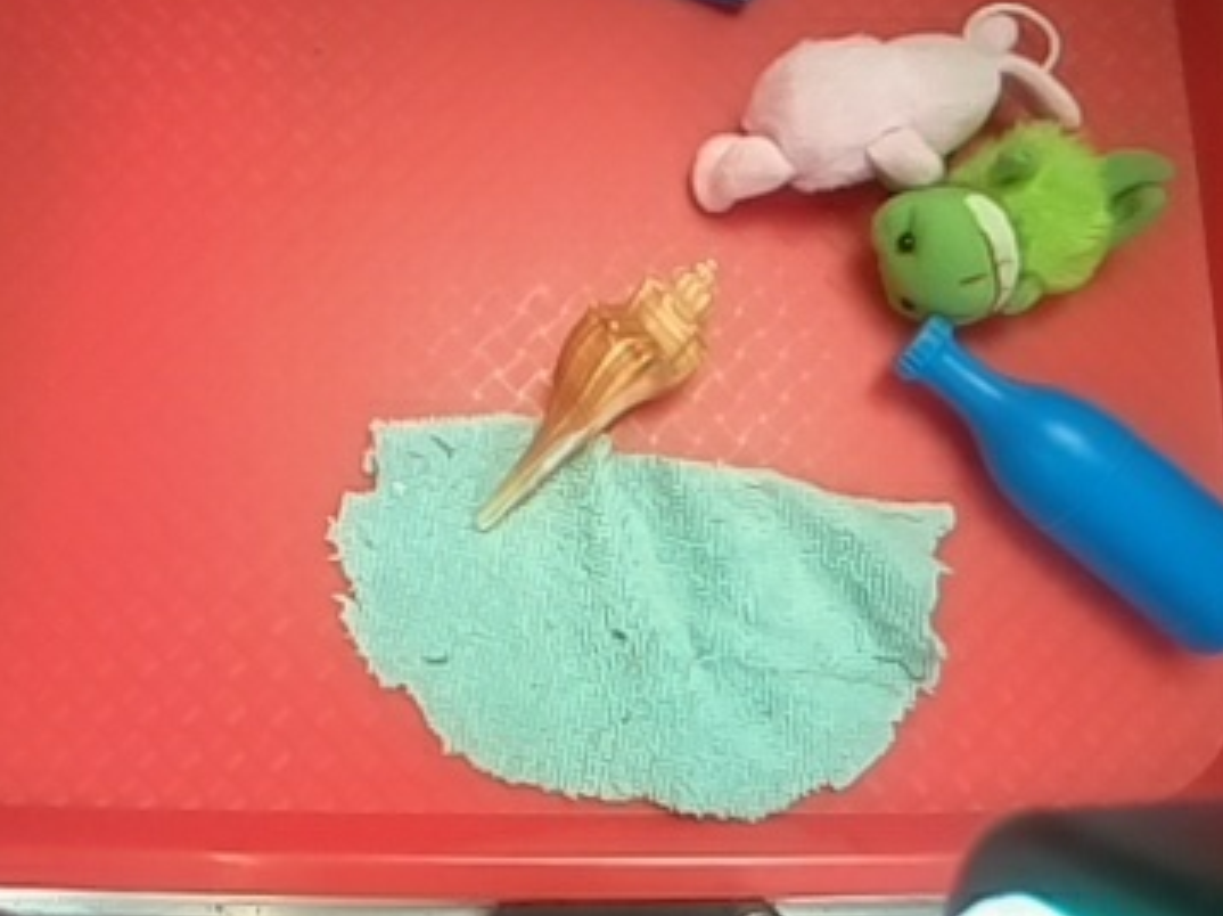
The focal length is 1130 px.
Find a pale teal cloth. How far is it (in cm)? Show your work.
Pixel: (661, 613)
Endpoints: (340, 565), (929, 686)
Span in pixels = √((929 - 340)² + (686 - 565)²) = 601 px
Actual span ≈ 15.8 cm
Depth = focal length × actual span / span in pixels = 1130 × 15.8 / 601 = 29.7 cm
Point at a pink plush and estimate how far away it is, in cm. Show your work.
Pixel: (862, 111)
Endpoints: (703, 145), (1055, 75)
Span in pixels = √((1055 - 703)² + (145 - 75)²) = 359 px
Actual span ≈ 9.4 cm
Depth = focal length × actual span / span in pixels = 1130 × 9.4 / 359 = 29.6 cm
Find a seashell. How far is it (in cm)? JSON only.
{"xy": [616, 367], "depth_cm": 27.6}
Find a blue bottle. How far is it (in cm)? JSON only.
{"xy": [1098, 490], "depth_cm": 27.3}
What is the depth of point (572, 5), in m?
0.313
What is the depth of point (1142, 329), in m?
0.304
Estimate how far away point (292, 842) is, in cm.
28.5
